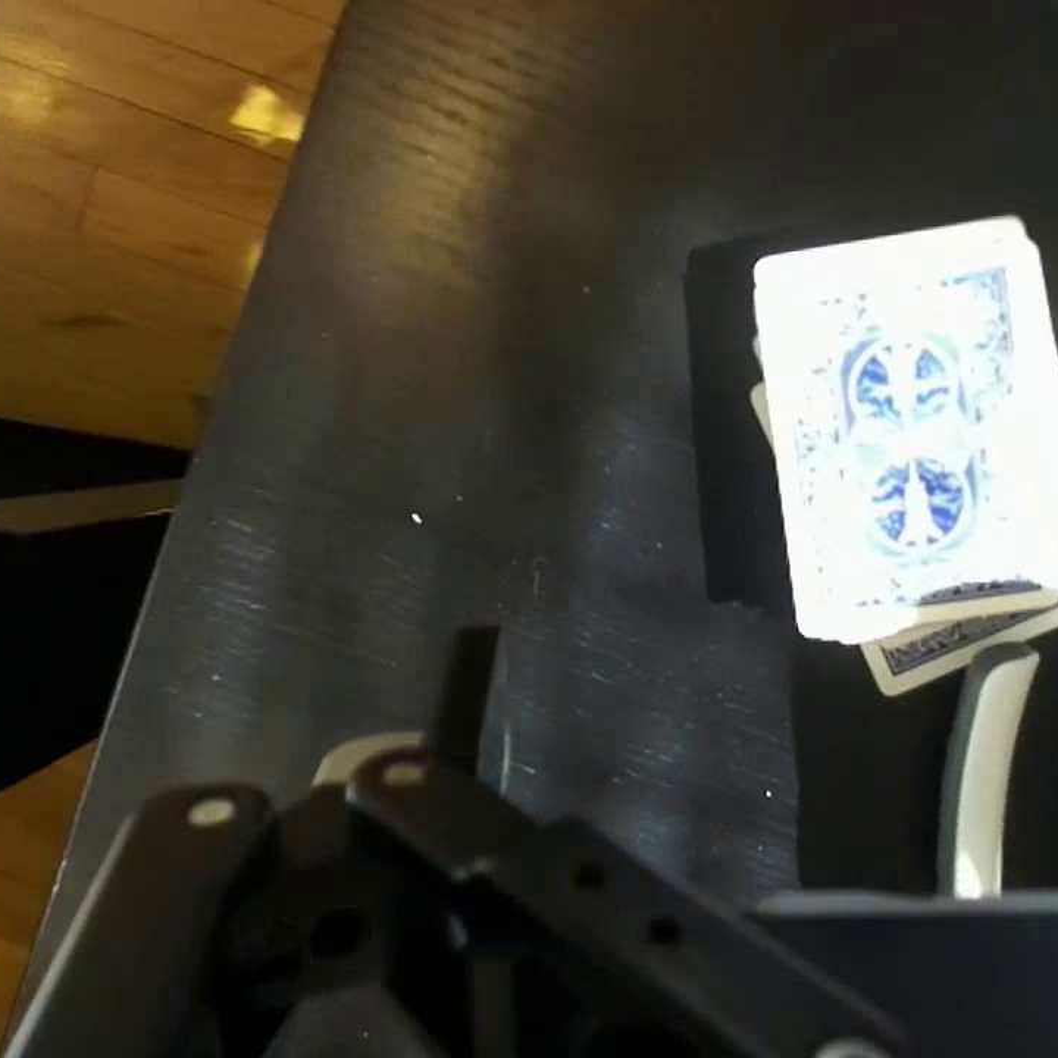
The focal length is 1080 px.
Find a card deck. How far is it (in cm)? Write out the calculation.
Location: (930, 441)
Endpoints: (889, 236), (970, 662)
Size in the image = sqrt((970 - 889)**2 + (662 - 236)**2) = 434 px
Physical size ~ 11.2 cm
Depth = focal length * physical size / size in the image = 1080 * 11.2 / 434 = 27.9 cm
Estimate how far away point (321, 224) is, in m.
0.278
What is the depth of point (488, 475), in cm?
28.4
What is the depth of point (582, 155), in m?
0.274
